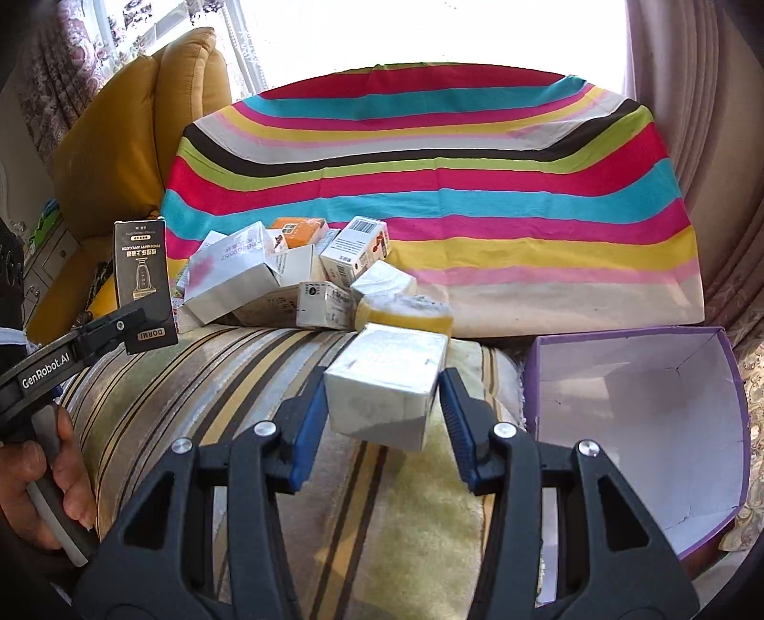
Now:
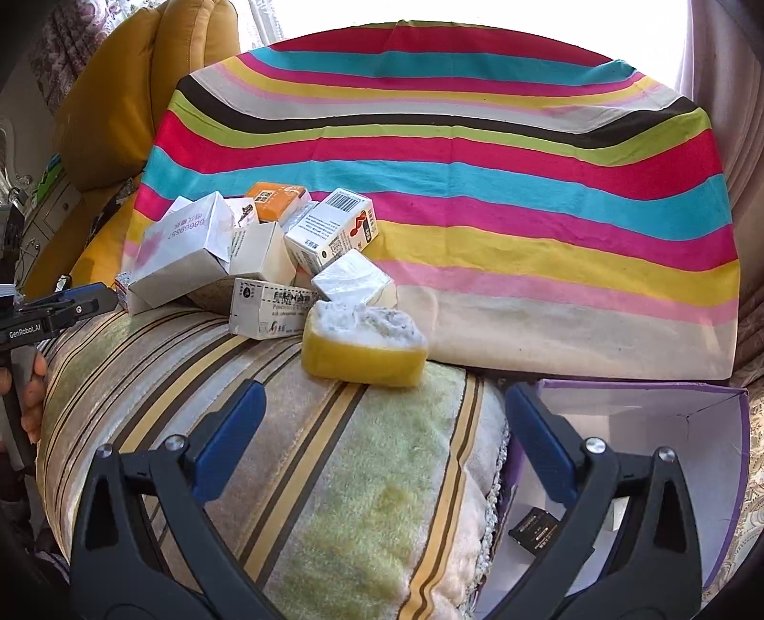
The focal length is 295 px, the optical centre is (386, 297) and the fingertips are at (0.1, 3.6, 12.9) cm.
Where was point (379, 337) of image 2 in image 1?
[417, 310]
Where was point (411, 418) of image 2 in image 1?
[451, 365]
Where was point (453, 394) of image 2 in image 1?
[475, 353]
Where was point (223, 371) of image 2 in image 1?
[297, 355]
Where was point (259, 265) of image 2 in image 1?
[306, 277]
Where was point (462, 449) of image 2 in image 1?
[492, 387]
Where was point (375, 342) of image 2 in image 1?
[416, 312]
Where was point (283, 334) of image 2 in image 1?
[336, 326]
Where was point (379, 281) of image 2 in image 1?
[405, 280]
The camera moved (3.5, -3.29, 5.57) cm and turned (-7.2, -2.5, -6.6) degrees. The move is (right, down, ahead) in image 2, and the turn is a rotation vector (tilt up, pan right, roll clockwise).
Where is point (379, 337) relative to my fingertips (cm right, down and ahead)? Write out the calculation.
Same point in image 1: (417, 310)
Lens distortion: small
With the camera's turn undone = (417, 310) rotated by (7.2, 2.5, 6.6) degrees = (431, 277)
Parallax in y = 277 - 337 = -60 px
Pixels from centre = 277 - 297 = -20 px
Depth = (focal length * move down - pixels from centre * move ahead) / parallax = (295 * (-3.29) - (-20) * 5.57) / (-60) = (-970.55 - (-111.4)) / (-60) = -859.15 / (-60) = 14.3 cm
Right of the camera = (x - centre x) * depth / focal length = (379 - 386) * 14.3 / 295 = -0.3 cm
Down from the camera = (y - centre y) * depth / focal length = (337 - 297) * 14.3 / 295 = 1.9 cm
Offset = (right, down, depth) - fingertips = (-0.3, 1.9, 14.3) - (0.1, 3.6, 12.9) = (-0.4, -1.7, 1.4) cm
Between the fingers? no
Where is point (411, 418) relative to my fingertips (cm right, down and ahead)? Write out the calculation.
Same point in image 1: (451, 365)
Lens distortion: small
With the camera's turn undone = (451, 365) rotated by (7.2, 2.5, 6.6) degrees = (457, 335)
Parallax in y = 335 - 418 = -83 px
Pixels from centre = 335 - 297 = 38 px
Depth = (focal length * move down - pixels from centre * move ahead) / parallax = (295 * (-3.29) - 38 * 5.57) / (-83) = (-970.55 - 211.66) / (-83) = -1182.21 / (-83) = 14.2 cm
Right of the camera: about 1.3 cm
Down from the camera: about 6.2 cm
Offset = (right, down, depth) - fingertips = (1.3, 6.2, 14.2) - (0.1, 3.6, 12.9) = (1.2, 2.6, 1.3) cm
Between the fingers? no
